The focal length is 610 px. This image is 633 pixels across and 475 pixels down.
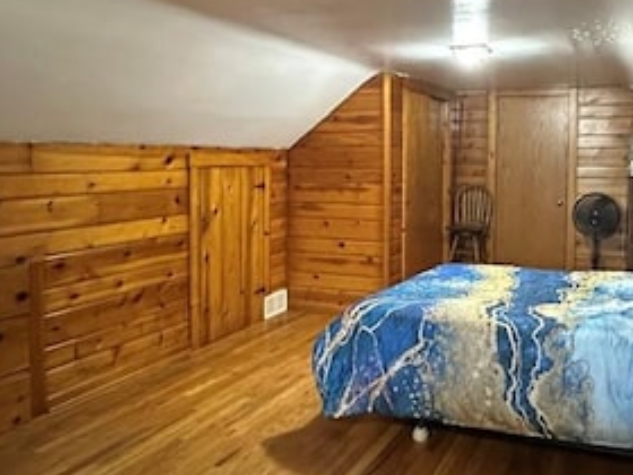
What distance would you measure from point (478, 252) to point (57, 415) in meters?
3.91

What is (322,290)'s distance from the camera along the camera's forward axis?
17.9 ft

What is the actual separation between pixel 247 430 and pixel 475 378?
1.22 meters

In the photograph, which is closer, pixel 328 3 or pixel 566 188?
pixel 328 3

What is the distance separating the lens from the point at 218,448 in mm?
3105

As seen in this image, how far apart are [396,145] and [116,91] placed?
248cm

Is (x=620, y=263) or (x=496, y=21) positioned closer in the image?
(x=496, y=21)

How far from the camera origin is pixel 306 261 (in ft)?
18.0

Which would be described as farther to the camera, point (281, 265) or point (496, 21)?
point (281, 265)

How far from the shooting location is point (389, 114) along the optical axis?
4.91 meters

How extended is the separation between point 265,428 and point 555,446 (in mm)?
1440

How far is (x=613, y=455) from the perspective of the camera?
9.15 ft

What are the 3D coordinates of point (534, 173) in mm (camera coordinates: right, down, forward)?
(2124, -631, 5654)

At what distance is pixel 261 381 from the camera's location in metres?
3.97

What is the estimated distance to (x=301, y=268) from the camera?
18.1 ft

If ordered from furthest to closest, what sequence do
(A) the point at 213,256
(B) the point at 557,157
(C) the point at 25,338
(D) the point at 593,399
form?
(B) the point at 557,157
(A) the point at 213,256
(C) the point at 25,338
(D) the point at 593,399

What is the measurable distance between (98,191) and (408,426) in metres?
2.22

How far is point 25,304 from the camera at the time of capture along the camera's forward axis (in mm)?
3471

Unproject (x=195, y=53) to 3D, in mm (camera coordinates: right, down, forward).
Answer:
(-596, -955, 3178)

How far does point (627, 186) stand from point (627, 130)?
1.71ft

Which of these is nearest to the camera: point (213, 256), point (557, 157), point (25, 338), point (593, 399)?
point (593, 399)

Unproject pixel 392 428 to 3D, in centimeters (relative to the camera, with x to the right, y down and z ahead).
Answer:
(41, 97, 323)

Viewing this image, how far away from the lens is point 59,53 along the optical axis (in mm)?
2700
